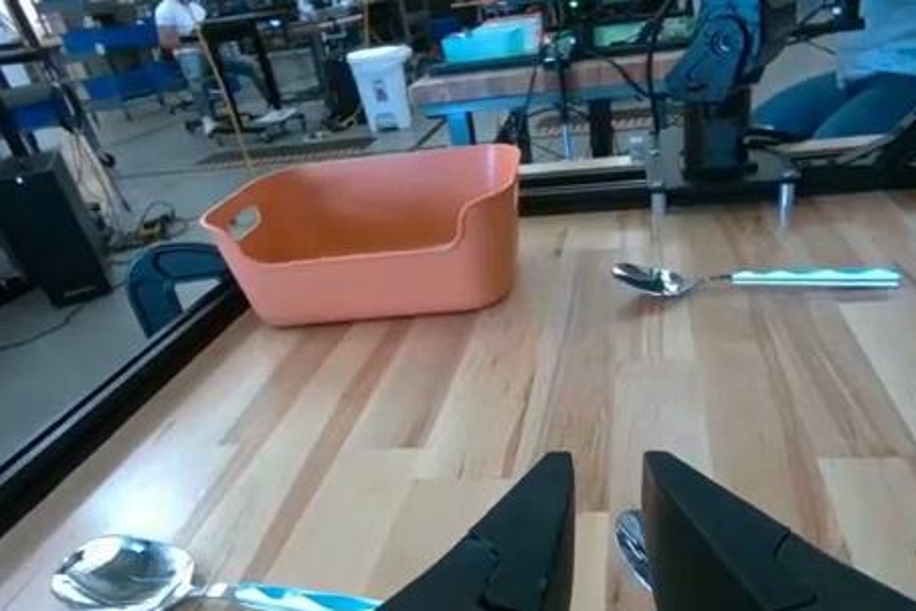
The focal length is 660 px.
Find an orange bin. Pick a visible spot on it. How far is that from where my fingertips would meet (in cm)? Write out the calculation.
Where the fingertips would meet: pixel (613, 484), depth ≈ 11.0 cm
Orange bin: pixel (379, 235), depth ≈ 53.3 cm
Ahead = object depth - fingertip depth = 53.3 - 11.0 = 42.3 cm
Right of the fingertips ≈ -15.1 cm
Down from the fingertips ≈ -12.8 cm
Total distance = √(ahead² + right² + down²) = √(42.3² + (-15.1)² + (-12.8)²) = 46.7 cm
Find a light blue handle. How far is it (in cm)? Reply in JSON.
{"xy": [787, 276], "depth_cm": 41.5}
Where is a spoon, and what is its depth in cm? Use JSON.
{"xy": [124, 577], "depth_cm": 24.5}
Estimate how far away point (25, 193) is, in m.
2.798
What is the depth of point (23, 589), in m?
0.266
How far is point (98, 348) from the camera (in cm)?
251.3
